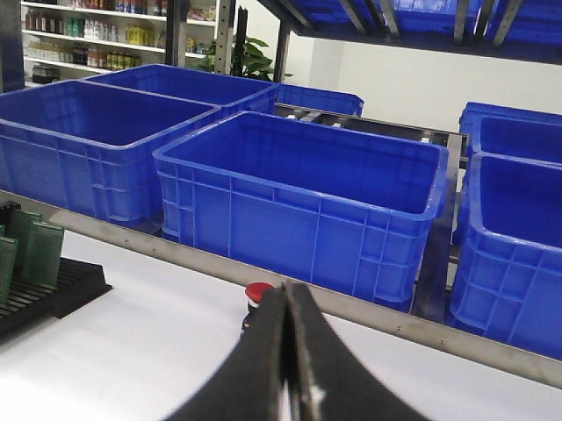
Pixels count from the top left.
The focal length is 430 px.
**Question:** Calculate the distance from the surface at <68, 244> to the surface at <226, 103>. Report lengths in meters.
**Answer:** 0.685

**Question:** Out of the surface at <134, 153> and the surface at <221, 383>, which is closer in?
**Answer:** surface at <221, 383>

**Question:** please estimate depth for the surface at <471, 180>
Report lengths in meters.
**Answer:** 0.669

